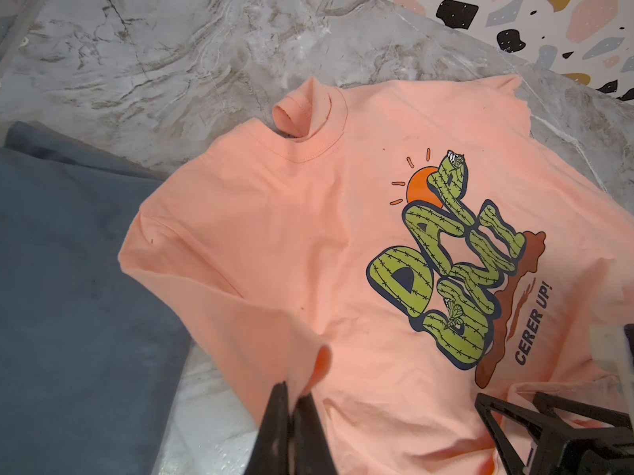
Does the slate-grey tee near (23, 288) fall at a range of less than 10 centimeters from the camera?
no
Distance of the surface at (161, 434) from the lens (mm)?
188 millimeters
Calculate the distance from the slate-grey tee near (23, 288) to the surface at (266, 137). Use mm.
226 millimeters
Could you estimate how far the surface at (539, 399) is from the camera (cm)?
28.0 centimeters
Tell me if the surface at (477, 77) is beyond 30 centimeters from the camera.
yes
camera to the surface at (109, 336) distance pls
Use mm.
184 millimeters
